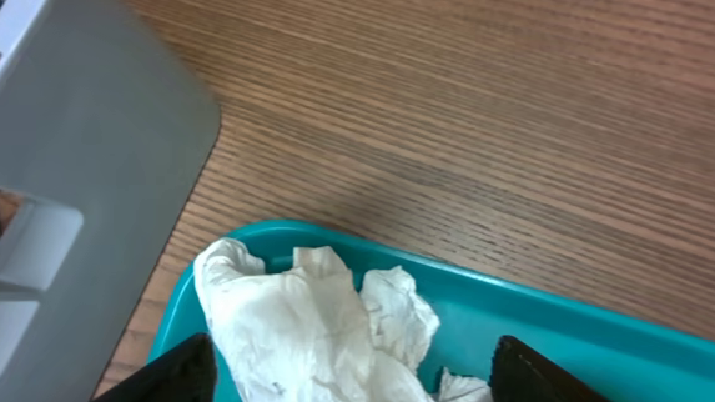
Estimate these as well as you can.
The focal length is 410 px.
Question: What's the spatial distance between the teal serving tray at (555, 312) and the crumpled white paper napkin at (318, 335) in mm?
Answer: 101

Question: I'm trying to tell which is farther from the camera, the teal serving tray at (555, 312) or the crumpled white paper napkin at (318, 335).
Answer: teal serving tray

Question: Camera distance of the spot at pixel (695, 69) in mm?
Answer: 207

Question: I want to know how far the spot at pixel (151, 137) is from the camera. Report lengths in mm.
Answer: 157

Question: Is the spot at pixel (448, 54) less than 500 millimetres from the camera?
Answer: Yes.

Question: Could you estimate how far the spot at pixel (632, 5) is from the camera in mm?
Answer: 215

